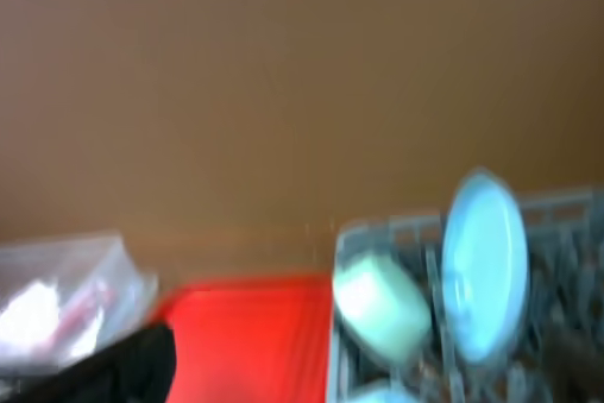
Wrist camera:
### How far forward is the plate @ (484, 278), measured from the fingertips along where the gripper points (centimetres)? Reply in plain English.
The approach depth from the fingertips to the plate @ (484, 278) is about 27.3 centimetres.

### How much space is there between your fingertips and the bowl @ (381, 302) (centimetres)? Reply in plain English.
The straight-line distance between the gripper tips and the bowl @ (381, 302) is 28.7 centimetres.

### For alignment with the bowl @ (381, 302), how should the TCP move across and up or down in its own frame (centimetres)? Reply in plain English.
The in-plane displacement from the gripper axis to the bowl @ (381, 302) amounts to 2.0 centimetres right and 17.5 centimetres down.

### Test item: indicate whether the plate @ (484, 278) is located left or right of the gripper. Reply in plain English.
Compared with the jaws, the plate @ (484, 278) is off to the right.

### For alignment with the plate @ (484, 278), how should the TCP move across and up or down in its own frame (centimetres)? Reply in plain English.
Aligning the claw with the plate @ (484, 278) in the gripper's own frame takes 13.4 centimetres right and 18.0 centimetres down.

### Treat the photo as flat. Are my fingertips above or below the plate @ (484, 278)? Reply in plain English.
The fingertips appear below the plate @ (484, 278) in the photo.

